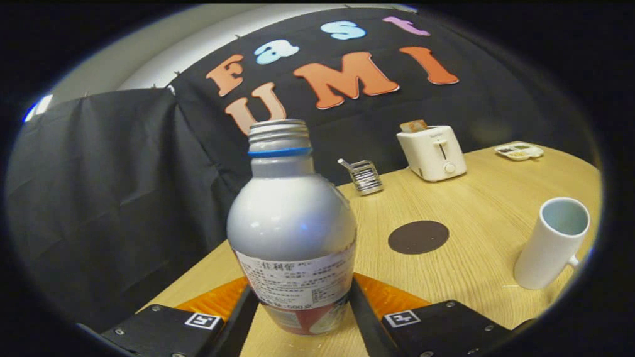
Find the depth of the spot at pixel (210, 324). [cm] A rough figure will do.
6cm.
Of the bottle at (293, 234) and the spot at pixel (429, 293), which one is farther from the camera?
The spot at pixel (429, 293).
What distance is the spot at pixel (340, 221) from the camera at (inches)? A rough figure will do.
4in.
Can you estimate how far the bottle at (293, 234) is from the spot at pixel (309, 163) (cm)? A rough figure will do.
4cm.
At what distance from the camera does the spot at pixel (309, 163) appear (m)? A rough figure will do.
0.10m.
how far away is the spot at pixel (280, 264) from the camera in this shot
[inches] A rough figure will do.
3in.
